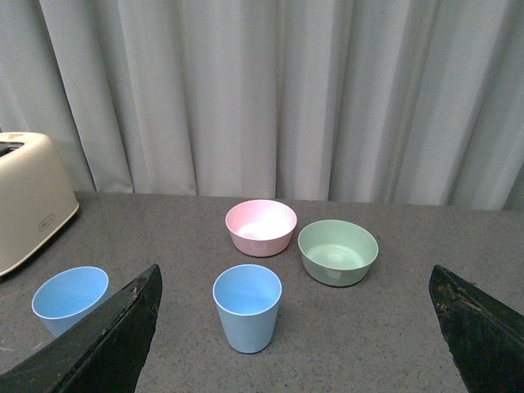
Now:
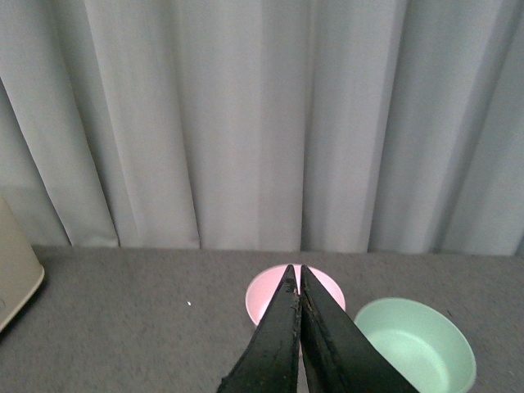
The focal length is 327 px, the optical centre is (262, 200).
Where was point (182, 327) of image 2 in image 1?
[179, 240]
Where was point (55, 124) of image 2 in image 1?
[92, 92]
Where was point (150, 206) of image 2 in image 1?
[159, 158]
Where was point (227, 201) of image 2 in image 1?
[217, 155]
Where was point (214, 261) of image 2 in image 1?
[206, 203]
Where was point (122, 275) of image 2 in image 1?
[136, 210]
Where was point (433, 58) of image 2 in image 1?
[369, 47]
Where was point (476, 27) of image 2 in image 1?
[394, 25]
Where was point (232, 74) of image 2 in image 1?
[220, 57]
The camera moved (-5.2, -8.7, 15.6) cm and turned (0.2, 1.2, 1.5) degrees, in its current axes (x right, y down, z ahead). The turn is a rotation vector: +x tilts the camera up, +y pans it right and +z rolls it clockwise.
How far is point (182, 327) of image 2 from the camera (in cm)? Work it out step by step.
Same point in image 1: (179, 240)
Lens distortion: small
Without the rotation = (179, 240) rotated by (-0.2, -1.2, -1.5) degrees = (173, 244)
Parallax in y = 244 - 327 = -83 px
Pixels from centre = 244 - 200 = 44 px
Depth = (focal length * move down - pixels from centre * move ahead) / parallax = (327 * (-8.7) - 44 * 15.6) / (-83) = (-2844.9 - 686.4) / (-83) = -3531.3 / (-83) = 42.5 cm
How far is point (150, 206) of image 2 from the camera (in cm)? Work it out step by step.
Same point in image 1: (159, 158)
Lens distortion: small
Without the rotation = (159, 158) rotated by (-0.2, -1.2, -1.5) degrees = (150, 162)
Parallax in y = 162 - 206 = -44 px
Pixels from centre = 162 - 200 = -38 px
Depth = (focal length * move down - pixels from centre * move ahead) / parallax = (327 * (-8.7) - (-38) * 15.6) / (-44) = (-2844.9 - (-592.8)) / (-44) = -2252.1 / (-44) = 51.2 cm
